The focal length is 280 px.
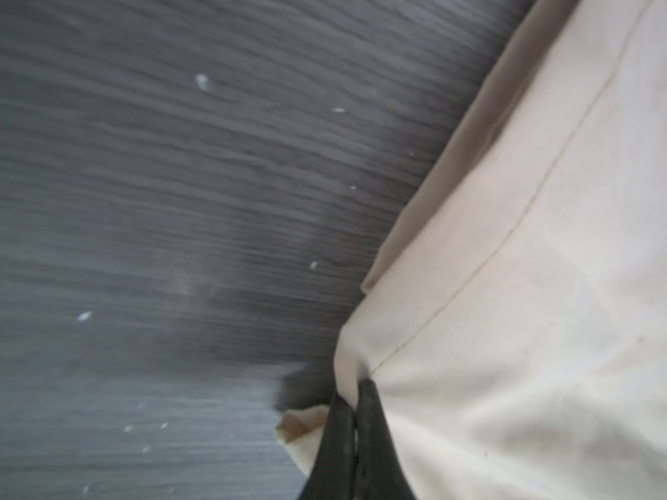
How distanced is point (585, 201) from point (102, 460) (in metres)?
0.17

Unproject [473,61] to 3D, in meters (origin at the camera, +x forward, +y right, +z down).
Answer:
(0.077, 0.041, -0.051)

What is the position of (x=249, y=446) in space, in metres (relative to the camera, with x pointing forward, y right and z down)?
(0.114, -0.032, 0.072)

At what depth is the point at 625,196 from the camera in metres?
0.08

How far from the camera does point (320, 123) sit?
8.0cm

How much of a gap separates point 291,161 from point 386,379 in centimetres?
8.3

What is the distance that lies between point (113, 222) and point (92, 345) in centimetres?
3.7

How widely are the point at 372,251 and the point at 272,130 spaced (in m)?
0.05

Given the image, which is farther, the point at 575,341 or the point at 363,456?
the point at 575,341

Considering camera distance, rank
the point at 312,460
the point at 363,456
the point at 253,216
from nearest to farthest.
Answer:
1. the point at 363,456
2. the point at 253,216
3. the point at 312,460

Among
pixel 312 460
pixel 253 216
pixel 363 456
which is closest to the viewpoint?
pixel 363 456

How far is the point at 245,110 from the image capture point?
7.6cm

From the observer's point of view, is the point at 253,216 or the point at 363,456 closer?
the point at 363,456

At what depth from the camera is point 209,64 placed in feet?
0.23

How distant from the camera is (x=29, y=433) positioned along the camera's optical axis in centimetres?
9.5

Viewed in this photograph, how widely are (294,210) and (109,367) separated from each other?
74 mm

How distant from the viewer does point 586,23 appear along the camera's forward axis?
0.211ft

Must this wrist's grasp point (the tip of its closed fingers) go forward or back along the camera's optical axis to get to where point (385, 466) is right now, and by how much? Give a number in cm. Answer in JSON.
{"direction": "back", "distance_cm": 3.4}

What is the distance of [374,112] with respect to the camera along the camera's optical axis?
0.08 m

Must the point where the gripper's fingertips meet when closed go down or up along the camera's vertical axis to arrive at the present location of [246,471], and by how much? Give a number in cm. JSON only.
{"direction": "down", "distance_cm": 3.6}

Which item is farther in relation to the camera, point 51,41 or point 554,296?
point 554,296

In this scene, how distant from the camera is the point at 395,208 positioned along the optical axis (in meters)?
0.09

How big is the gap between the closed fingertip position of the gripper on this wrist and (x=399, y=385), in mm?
26

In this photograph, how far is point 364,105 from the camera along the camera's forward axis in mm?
80

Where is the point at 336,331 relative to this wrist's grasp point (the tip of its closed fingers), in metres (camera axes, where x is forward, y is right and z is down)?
(0.010, -0.004, -0.020)

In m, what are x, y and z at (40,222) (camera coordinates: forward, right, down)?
(0.077, -0.075, -0.007)

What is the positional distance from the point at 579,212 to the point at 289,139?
87 mm
